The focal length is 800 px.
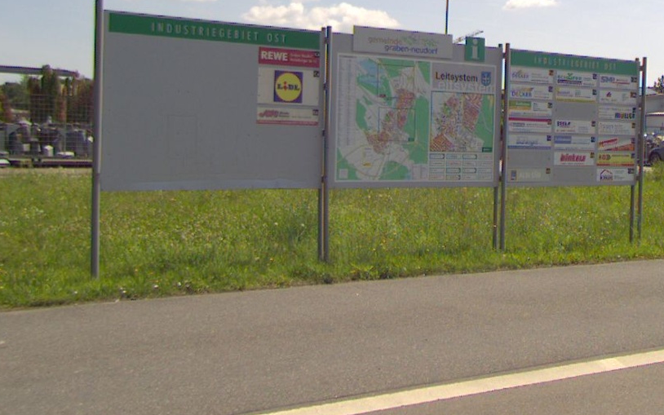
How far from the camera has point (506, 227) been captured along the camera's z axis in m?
11.2

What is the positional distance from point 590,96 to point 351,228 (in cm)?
393

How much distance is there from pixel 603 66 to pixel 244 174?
5.56 metres

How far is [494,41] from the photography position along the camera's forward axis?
10.5 meters

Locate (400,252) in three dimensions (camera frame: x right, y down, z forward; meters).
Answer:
(0.84, 0.51, 9.69)

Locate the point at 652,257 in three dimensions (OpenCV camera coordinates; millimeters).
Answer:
(4281, 645, 10404)

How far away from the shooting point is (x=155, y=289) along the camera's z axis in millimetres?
8225

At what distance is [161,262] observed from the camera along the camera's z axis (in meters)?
8.88

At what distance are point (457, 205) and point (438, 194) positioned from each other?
39.6 inches

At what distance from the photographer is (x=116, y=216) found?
10.8 meters

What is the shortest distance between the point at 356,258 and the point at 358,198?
3315 mm

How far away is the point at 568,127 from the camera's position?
438 inches

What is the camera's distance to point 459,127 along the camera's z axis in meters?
10.4

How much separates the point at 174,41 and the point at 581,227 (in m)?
6.06

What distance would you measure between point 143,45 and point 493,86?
451 centimetres

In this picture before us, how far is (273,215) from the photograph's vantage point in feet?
36.7

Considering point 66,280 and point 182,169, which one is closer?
point 66,280

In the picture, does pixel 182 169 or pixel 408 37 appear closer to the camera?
pixel 182 169

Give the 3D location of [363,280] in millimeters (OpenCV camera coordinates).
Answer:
(354, 759, 8772)

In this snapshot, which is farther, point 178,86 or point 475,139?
point 475,139

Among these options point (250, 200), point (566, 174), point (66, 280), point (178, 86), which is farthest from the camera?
point (250, 200)

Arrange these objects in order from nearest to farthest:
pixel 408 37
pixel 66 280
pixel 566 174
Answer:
1. pixel 66 280
2. pixel 408 37
3. pixel 566 174

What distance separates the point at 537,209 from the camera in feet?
42.1
